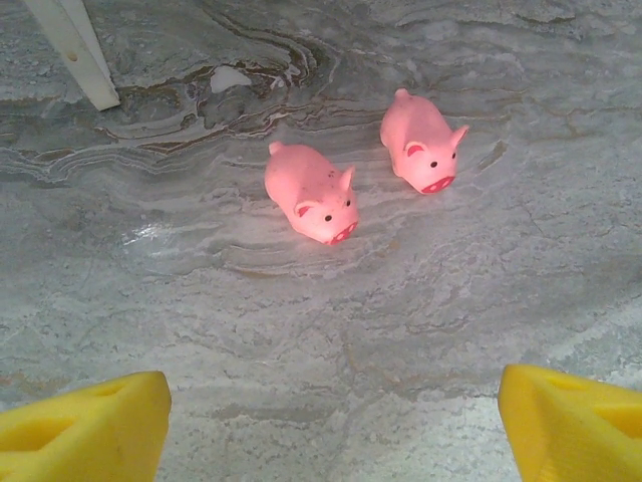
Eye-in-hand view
Side to side, the width of the pink pig @ [419, 141] is about 4.0 centimeters.
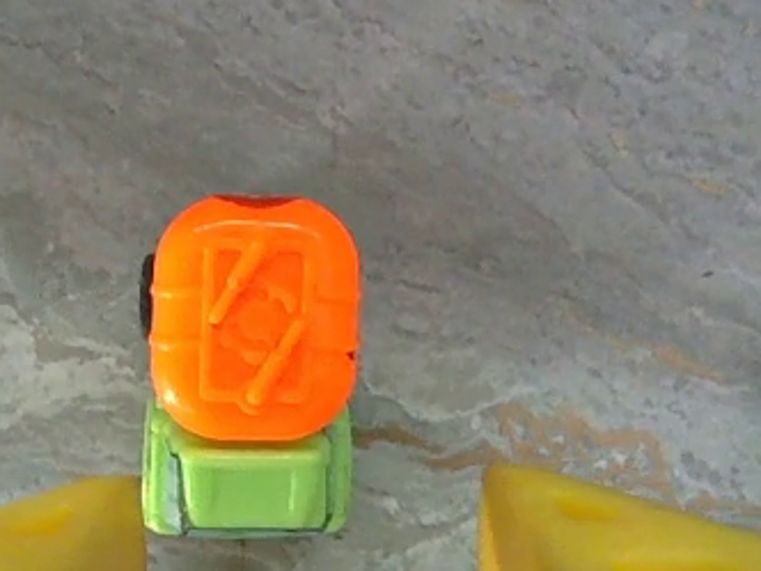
Side to side, the width of the orange-topped green toy truck @ [250, 278] is about 2.4 centimeters.
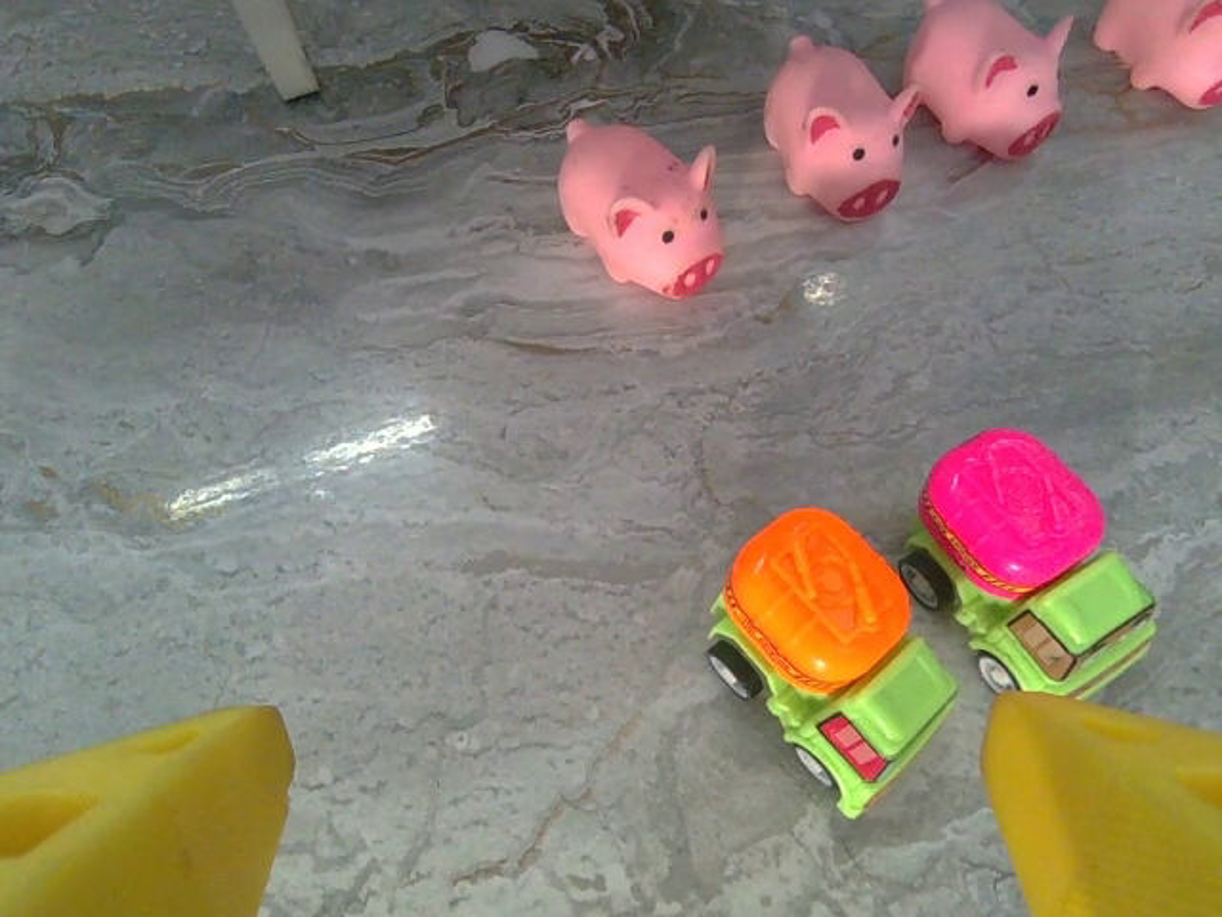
Side to side, the width of the orange-topped toy @ [812, 612] is about 4.4 centimeters.
